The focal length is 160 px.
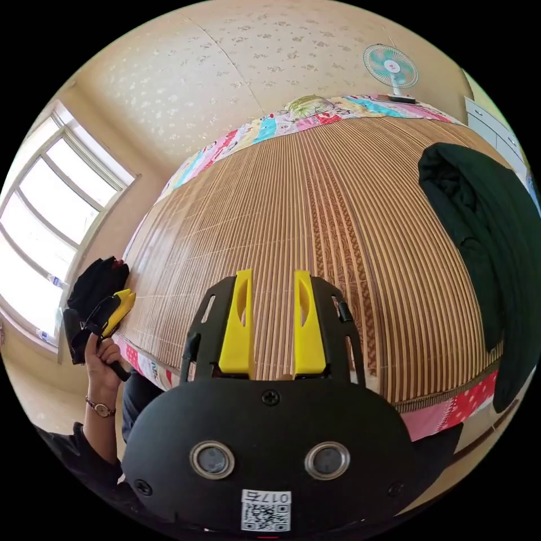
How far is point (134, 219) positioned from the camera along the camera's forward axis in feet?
3.630

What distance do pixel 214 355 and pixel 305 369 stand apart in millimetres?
40

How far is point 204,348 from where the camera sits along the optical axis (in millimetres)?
66

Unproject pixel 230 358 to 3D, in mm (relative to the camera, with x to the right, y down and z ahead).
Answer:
(-18, 36, 63)

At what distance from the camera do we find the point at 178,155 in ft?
3.593

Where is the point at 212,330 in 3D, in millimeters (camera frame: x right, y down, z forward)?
(-30, 27, 74)

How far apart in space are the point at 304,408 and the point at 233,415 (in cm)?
2.3

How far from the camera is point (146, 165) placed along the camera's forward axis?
109.5cm

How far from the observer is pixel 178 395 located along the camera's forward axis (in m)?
0.041

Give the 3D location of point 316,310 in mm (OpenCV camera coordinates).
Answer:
(25, 19, 85)

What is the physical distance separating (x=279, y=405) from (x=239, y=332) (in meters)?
0.040

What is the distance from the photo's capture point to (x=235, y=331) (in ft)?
0.244

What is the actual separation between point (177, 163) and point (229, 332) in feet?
5.951

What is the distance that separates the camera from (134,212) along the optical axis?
3.613 ft

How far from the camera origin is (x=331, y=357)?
0.063 meters

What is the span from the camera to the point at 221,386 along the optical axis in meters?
0.046

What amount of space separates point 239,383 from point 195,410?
0.019 meters

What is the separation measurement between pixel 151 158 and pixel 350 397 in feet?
6.678
